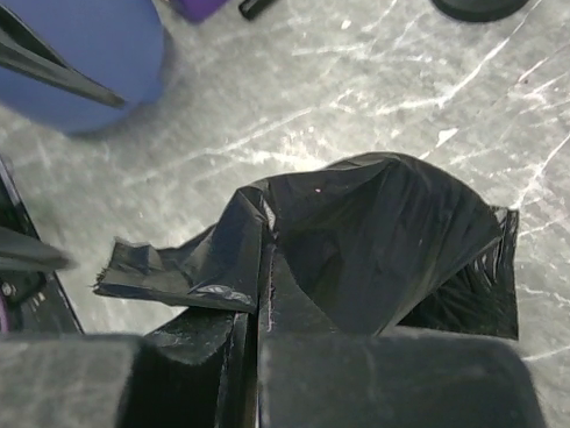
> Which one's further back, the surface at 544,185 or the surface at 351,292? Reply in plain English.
The surface at 544,185, I'd say.
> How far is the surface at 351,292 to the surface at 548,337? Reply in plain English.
278 millimeters or so.
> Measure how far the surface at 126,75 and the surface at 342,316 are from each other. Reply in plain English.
Around 404 millimeters, point to point.
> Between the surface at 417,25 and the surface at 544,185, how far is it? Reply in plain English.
About 218 millimeters.
